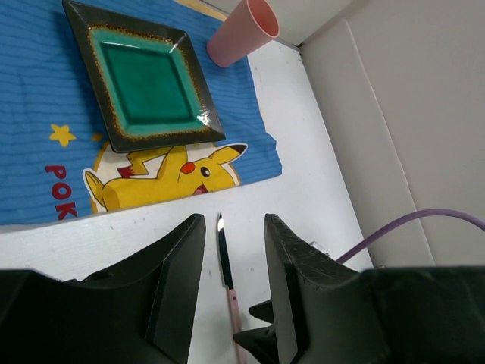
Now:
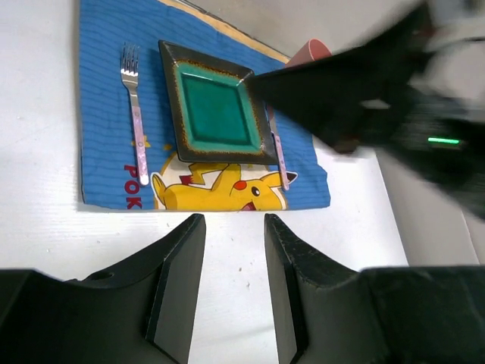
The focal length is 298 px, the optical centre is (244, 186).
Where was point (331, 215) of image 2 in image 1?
[284, 183]
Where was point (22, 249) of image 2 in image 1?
out of view
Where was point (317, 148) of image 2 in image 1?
[264, 115]
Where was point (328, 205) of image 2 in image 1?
[280, 173]
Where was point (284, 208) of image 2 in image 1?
[237, 185]
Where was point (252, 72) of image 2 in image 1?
[186, 34]
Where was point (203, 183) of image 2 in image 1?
[146, 172]
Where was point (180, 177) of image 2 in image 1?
[118, 169]
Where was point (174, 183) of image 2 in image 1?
[112, 178]
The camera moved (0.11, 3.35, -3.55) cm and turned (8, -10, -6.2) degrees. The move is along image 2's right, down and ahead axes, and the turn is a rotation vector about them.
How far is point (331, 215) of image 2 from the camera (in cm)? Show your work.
Same point in image 1: (284, 183)
Lens distortion: small
Without the rotation = (284, 183) rotated by (-8, 10, 6.2) degrees = (337, 233)
Shift in y = 233 - 215 = 18 px
Pixels from centre = 233 - 186 = 47 px
Depth = (focal length * move down - pixels from centre * move ahead) / shift = (298 * 3.35 - 47 * (-3.55)) / 18 = (998.3 - (-166.85)) / 18 = 1165.15 / 18 = 64.7 cm
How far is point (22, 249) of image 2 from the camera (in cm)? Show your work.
Same point in image 1: out of view, so can't triangulate
Depth ≈ 29.4 cm
